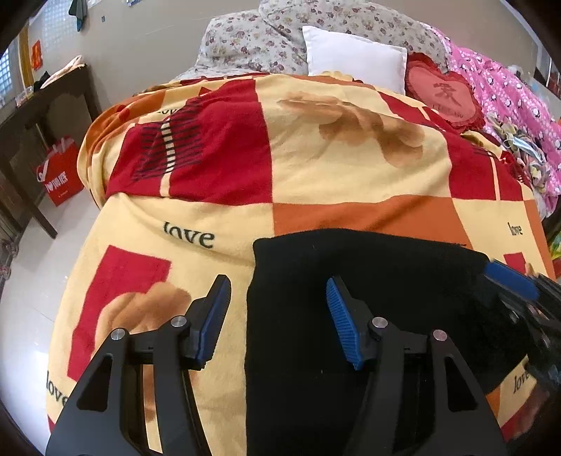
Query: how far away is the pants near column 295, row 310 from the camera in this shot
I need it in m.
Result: It's about 0.122 meters away.
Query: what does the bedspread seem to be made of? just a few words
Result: some kind of fabric
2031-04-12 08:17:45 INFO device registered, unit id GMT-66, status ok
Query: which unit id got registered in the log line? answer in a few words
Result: GMT-66
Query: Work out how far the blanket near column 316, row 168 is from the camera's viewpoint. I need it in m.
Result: Estimated at 0.236 meters.
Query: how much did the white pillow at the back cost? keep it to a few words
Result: can't tell from the photo
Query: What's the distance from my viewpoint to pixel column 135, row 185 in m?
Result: Close to 0.225 meters.
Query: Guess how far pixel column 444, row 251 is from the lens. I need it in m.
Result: It's roughly 0.130 meters from the lens.
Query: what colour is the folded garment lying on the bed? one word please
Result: black
